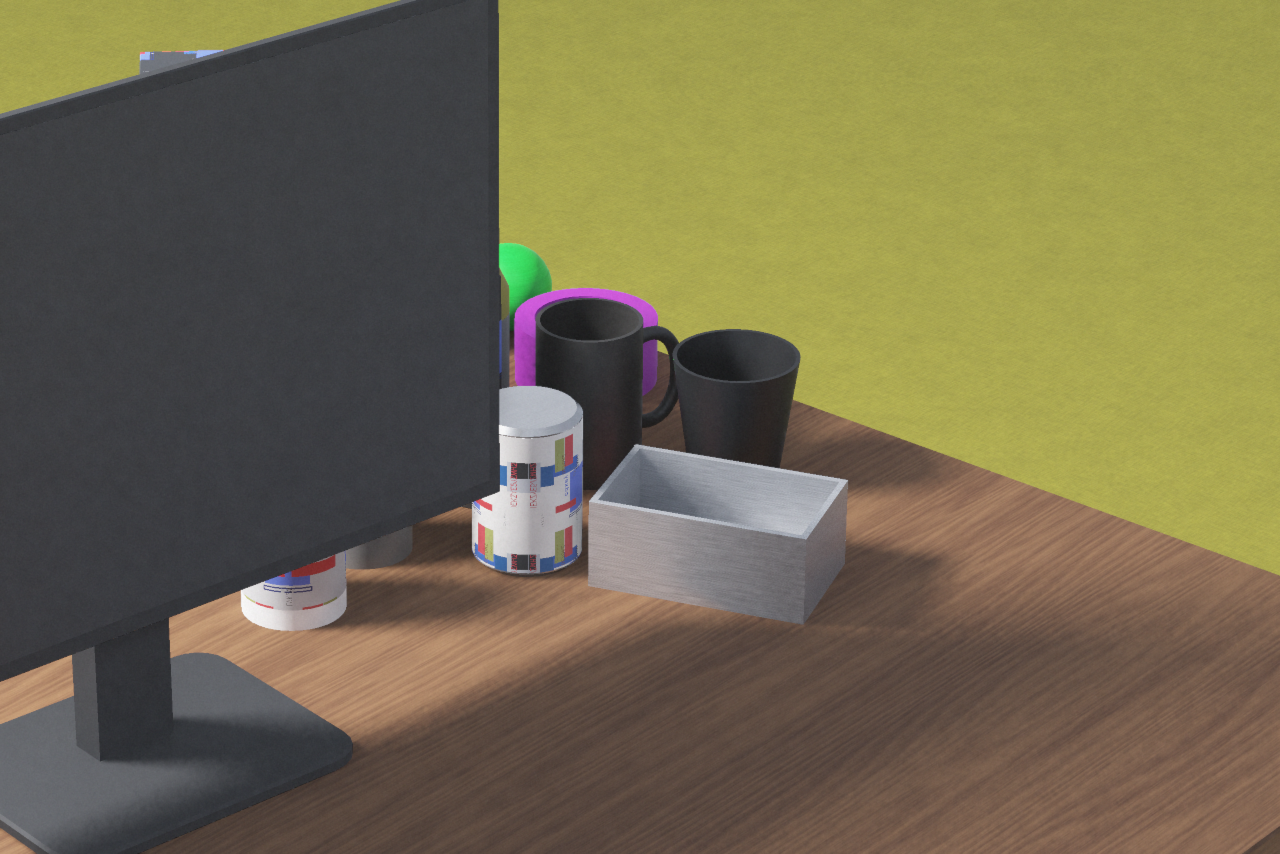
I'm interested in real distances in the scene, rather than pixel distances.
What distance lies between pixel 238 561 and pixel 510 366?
1.866 ft

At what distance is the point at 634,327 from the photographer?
292.9cm

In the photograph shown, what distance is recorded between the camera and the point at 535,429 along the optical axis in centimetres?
276.2

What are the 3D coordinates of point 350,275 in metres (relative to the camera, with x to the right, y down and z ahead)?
(-0.176, -0.092, 2.556)

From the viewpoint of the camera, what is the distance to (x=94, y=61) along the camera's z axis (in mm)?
6235

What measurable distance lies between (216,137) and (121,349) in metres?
0.135

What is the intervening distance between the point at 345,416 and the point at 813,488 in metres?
0.372

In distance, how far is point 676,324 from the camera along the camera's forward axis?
541.6cm

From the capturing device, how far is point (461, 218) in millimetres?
2603

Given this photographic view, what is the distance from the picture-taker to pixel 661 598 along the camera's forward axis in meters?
2.784

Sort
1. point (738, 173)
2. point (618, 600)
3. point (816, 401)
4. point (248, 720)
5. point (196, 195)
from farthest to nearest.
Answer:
point (738, 173) > point (816, 401) > point (618, 600) > point (248, 720) > point (196, 195)

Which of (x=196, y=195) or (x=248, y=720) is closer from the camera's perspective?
(x=196, y=195)

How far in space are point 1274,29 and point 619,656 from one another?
3.906 meters

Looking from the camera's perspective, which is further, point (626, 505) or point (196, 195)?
point (626, 505)

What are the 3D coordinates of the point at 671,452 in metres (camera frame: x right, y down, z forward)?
(0.021, 0.017, 2.840)

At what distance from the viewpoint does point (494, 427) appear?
2.686m

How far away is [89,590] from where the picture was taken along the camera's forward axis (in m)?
2.500
